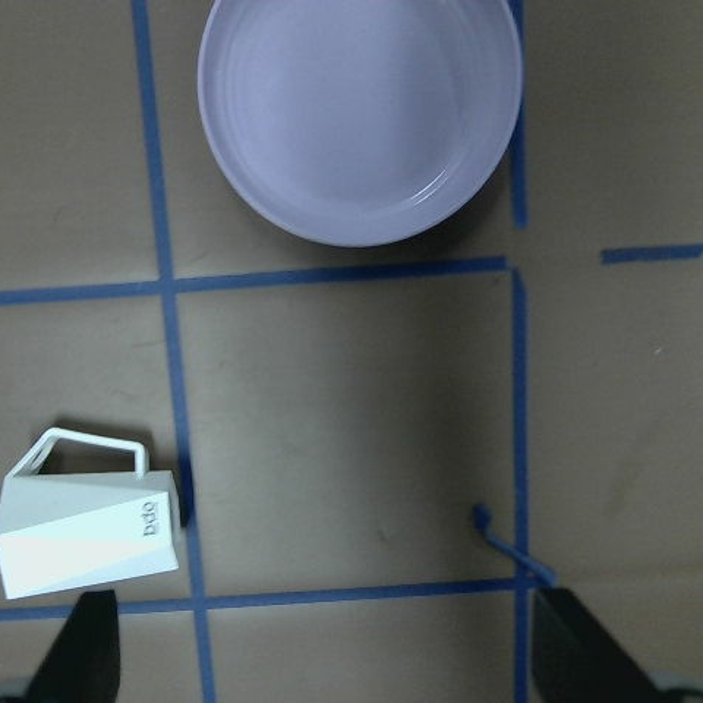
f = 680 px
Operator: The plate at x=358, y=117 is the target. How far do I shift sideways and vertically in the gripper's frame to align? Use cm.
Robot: 4.0 centimeters right; 18.0 centimeters up
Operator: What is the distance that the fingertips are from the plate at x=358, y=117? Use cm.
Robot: around 35.1 centimeters
